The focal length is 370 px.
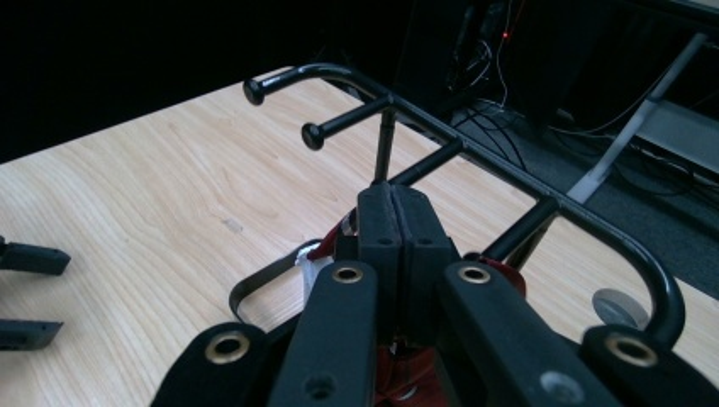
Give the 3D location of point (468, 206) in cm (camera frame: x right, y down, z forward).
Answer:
(12.2, 0.2, 40.6)

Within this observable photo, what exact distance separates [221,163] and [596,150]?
1.772 meters

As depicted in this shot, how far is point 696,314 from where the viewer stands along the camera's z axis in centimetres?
33.5

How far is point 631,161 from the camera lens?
1651mm

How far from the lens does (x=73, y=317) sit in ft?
0.917

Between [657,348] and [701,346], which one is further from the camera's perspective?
[701,346]

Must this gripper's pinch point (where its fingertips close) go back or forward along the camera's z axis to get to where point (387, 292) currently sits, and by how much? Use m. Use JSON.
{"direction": "back", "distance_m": 0.030}

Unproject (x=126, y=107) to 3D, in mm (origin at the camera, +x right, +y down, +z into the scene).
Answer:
(-662, -277, 1045)

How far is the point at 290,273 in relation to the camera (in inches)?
12.34

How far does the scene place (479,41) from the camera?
1.685 metres

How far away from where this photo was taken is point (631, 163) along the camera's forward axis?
5.370 feet

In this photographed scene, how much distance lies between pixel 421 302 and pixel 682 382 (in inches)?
1.73

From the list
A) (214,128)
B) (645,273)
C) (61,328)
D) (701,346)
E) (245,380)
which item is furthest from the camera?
(214,128)

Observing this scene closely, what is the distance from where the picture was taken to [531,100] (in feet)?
5.018

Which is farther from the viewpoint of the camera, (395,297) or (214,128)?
(214,128)

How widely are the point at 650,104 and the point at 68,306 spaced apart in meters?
1.596

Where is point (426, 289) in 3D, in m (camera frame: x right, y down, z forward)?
(0.015, 0.019, 0.082)

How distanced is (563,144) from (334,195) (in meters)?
1.631

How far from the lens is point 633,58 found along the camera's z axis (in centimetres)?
146.8

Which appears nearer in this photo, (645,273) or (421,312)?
(421,312)

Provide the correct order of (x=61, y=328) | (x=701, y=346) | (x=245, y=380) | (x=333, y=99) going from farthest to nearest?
(x=333, y=99) > (x=701, y=346) > (x=61, y=328) > (x=245, y=380)

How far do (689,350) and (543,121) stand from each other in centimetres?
129.1

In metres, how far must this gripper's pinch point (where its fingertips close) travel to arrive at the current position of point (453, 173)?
0.351

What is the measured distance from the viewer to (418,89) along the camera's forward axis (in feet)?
5.284

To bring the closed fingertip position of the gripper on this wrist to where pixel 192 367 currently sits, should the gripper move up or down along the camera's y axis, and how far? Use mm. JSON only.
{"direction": "down", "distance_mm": 16}

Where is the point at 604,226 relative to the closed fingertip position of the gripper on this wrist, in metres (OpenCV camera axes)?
(0.078, 0.000, 0.017)

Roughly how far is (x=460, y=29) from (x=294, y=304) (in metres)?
1.420
